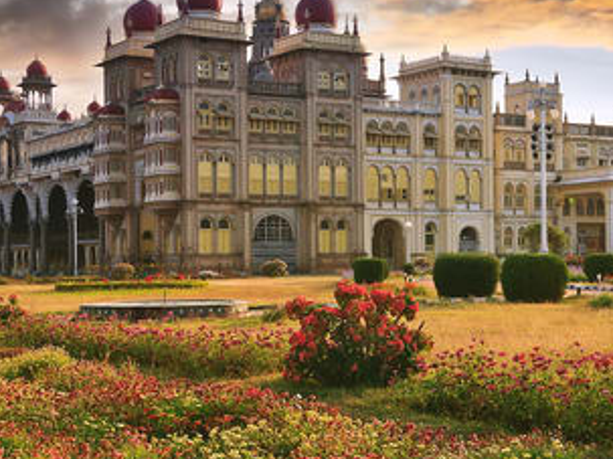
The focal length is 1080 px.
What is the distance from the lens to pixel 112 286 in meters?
40.3

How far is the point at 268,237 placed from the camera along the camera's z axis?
59.7m

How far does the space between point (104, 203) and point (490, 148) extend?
24380mm

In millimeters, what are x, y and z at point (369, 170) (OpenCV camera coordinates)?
(3723, -3475, 63793)

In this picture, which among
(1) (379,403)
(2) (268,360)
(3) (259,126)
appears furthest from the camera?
(3) (259,126)

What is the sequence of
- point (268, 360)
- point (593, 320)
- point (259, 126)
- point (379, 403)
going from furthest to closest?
point (259, 126)
point (593, 320)
point (268, 360)
point (379, 403)

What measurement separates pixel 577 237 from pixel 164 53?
32257mm

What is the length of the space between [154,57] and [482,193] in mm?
21999

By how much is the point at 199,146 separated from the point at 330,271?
32.4 ft

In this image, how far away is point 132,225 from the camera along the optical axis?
200ft

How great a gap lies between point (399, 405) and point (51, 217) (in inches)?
2644

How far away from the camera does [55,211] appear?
77.4 meters

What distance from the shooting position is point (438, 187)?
6661cm

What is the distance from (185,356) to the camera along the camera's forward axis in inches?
662

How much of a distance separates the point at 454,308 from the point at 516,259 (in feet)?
10.6

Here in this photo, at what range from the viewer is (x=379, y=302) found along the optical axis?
14.8 metres

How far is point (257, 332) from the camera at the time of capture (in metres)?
19.4

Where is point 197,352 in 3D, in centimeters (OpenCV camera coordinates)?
(-164, 188, 1665)

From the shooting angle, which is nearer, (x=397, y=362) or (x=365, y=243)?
(x=397, y=362)

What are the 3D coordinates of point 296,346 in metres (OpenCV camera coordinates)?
(-0.13, 1.59, 14.62)

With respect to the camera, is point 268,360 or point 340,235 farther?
point 340,235

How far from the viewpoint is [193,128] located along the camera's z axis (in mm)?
57223

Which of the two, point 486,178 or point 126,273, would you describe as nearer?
point 126,273
